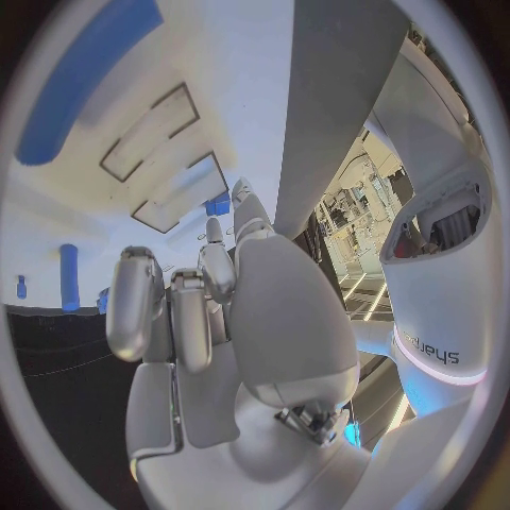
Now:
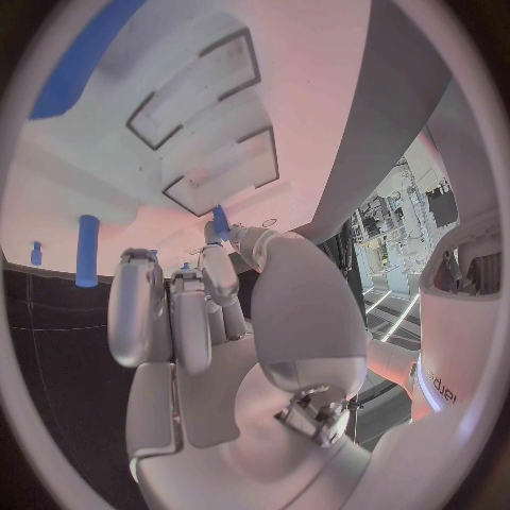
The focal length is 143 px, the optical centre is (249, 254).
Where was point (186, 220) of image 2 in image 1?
[154, 238]
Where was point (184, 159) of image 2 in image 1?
[147, 187]
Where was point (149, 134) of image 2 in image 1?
[117, 170]
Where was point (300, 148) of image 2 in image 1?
[245, 161]
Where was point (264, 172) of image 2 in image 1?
[214, 188]
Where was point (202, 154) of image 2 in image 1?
[160, 182]
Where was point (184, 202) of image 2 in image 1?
[150, 222]
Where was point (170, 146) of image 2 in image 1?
[135, 176]
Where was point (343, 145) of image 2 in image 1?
[286, 150]
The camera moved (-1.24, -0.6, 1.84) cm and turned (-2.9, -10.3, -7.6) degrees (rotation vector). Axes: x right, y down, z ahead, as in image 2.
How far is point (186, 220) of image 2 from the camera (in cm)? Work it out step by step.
Match in image 1: (154, 238)
Lens distortion: too large to triangulate
Depth by eye ≈ 14.6 cm
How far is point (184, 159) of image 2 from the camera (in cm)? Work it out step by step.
Match in image 1: (147, 187)
Lens distortion: too large to triangulate
Depth by eye ≈ 7.0 cm
